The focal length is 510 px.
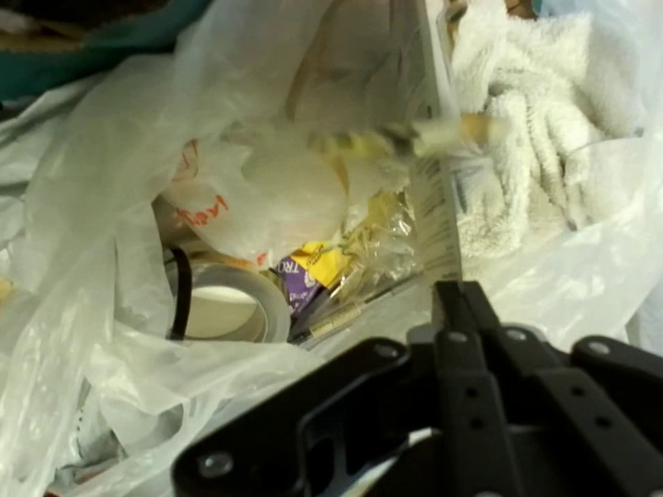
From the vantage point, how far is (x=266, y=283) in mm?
253

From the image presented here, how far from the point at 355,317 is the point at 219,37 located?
205 mm

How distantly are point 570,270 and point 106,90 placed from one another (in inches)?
7.84

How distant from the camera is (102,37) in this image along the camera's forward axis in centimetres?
14.2

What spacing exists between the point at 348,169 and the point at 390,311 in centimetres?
13.3

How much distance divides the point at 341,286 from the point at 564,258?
0.479ft

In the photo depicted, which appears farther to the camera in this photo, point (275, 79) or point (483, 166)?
point (483, 166)

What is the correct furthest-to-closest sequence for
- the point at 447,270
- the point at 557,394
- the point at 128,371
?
the point at 128,371 > the point at 447,270 > the point at 557,394

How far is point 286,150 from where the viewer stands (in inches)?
8.68

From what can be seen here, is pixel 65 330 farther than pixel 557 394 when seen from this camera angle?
Yes

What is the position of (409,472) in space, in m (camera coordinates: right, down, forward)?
(0.013, 0.038, 0.085)

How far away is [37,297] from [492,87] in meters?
0.22

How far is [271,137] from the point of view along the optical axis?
215 millimetres

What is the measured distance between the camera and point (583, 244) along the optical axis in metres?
0.22

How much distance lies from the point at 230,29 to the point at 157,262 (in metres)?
0.09

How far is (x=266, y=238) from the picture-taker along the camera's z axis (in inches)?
9.37

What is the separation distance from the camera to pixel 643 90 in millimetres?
235

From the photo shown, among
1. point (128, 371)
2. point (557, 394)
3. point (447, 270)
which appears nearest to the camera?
point (557, 394)

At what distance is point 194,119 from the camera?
18.3 cm

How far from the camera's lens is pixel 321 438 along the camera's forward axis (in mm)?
98

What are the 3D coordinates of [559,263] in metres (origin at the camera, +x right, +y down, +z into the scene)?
(0.103, 0.007, 0.221)

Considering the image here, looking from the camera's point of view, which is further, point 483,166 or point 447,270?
point 483,166

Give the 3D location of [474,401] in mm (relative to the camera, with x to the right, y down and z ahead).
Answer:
(27, 29, 93)
